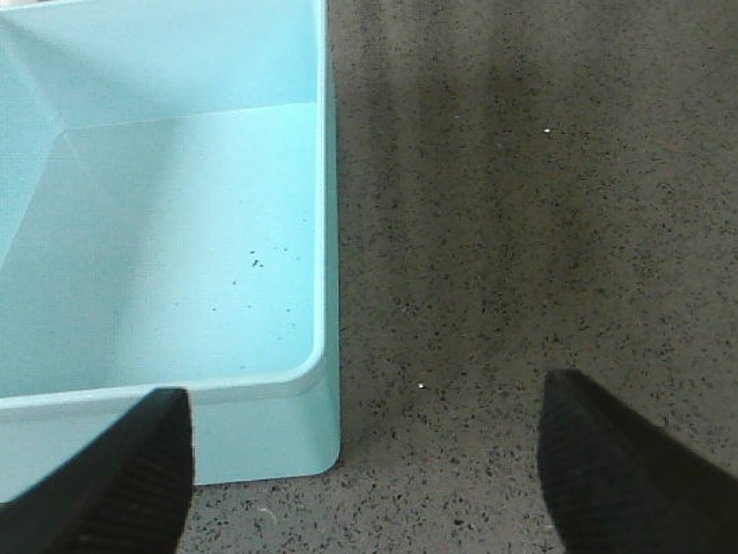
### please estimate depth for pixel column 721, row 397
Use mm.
319 mm

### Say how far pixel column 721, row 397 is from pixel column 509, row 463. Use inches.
4.2 in

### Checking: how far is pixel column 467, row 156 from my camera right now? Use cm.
45.5 cm

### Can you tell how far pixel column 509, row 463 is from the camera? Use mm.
313 mm

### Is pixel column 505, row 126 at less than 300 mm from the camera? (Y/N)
N

